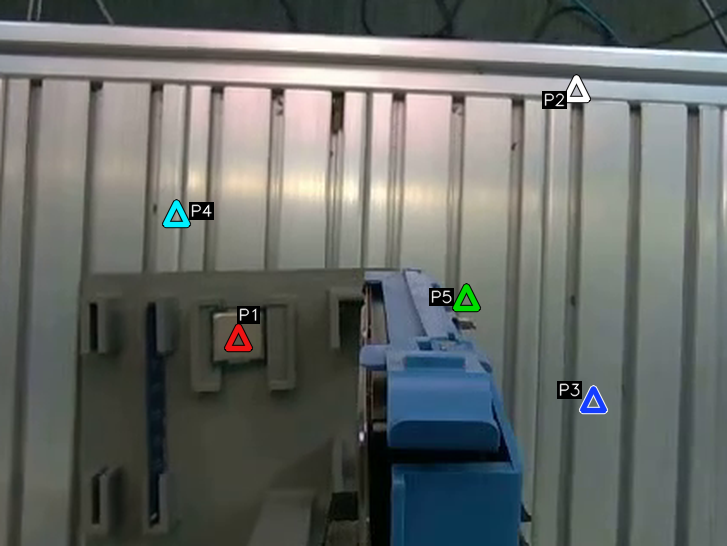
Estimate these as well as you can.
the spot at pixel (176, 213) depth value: 45.1 centimetres
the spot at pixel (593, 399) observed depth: 45.1 centimetres
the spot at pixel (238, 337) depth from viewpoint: 43.2 centimetres
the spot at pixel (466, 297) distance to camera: 45.0 centimetres
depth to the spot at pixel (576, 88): 45.1 centimetres
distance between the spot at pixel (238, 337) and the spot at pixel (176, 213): 9.3 centimetres
